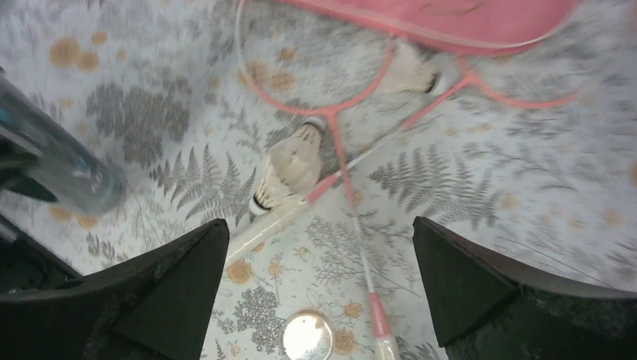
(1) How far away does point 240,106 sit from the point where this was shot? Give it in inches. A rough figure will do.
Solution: approx. 17 inches
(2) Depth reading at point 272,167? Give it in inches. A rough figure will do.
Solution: approx. 14 inches
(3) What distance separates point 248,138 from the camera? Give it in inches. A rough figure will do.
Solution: approx. 17 inches
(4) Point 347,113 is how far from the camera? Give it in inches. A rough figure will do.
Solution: approx. 16 inches
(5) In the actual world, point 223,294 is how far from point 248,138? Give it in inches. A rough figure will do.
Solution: approx. 8 inches
